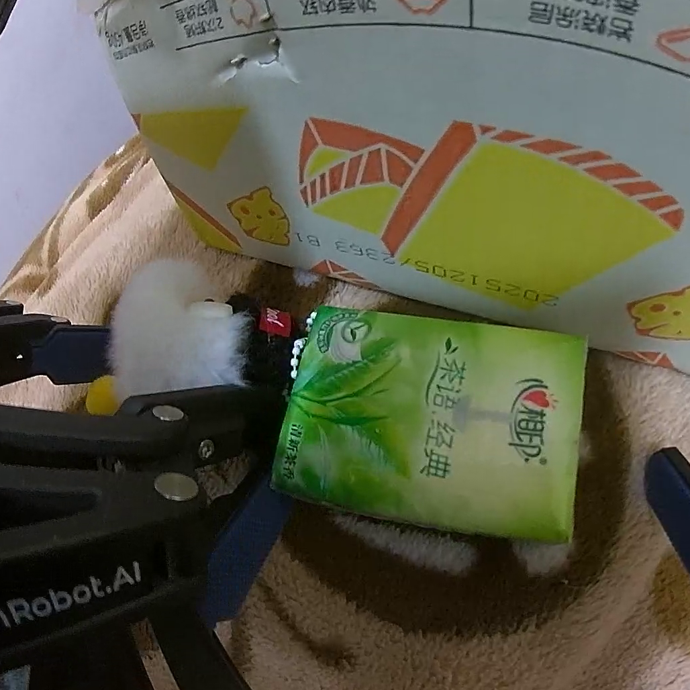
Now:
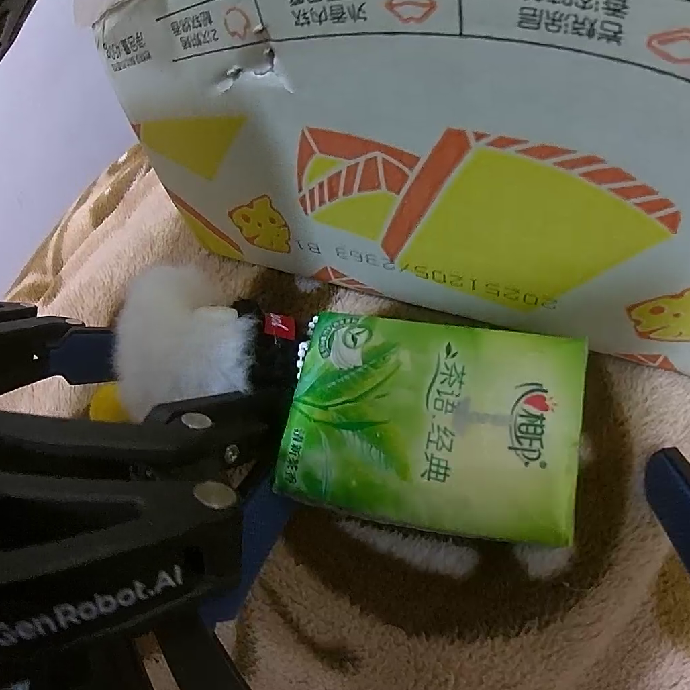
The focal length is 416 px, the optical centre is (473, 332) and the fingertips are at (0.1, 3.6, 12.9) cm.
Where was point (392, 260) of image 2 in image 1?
[392, 254]
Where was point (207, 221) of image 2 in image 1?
[206, 213]
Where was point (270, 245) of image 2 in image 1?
[268, 237]
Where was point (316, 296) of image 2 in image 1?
[314, 290]
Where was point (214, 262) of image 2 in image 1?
[211, 255]
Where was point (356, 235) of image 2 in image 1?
[357, 229]
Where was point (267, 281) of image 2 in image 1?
[265, 275]
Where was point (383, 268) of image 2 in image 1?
[383, 262]
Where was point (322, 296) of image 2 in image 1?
[320, 290]
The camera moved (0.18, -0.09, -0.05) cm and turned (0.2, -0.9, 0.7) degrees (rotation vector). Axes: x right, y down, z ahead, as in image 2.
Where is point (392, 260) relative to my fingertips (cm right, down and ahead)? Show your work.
Same point in image 1: (392, 254)
Lens distortion: small
Corrected for the turn = (392, 254) rotated by (-0.2, 0.9, -0.7) degrees = (398, 257)
Shift in x = 398 − 392 = 6 px, too small to triangulate
Depth ≈ 11.5 cm
Right of the camera = (x − centre x) × depth / focal length = (392 − 473) × 11.5 / 416 = -2.2 cm
Down from the camera = (y − centre y) × depth / focal length = (260 − 332) × 11.5 / 416 = -2.0 cm
From the fingertips = (right, down, depth) − fingertips = (-2.2, -2.0, 11.5) − (0.1, 3.6, 12.9) = (-2.3, -5.6, -1.4) cm
Would closing now pinch that exact spot? no
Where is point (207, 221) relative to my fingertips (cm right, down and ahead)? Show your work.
Same point in image 1: (206, 213)
Lens distortion: too large to triangulate
Depth ≈ 12.5 cm
Right of the camera ≈ -9.7 cm
Down from the camera ≈ -4.1 cm
From the fingertips = (right, down, depth) − fingertips = (-9.7, -4.1, 12.5) − (0.1, 3.6, 12.9) = (-9.8, -7.7, -0.4) cm
Would closing now pinch that exact spot? no
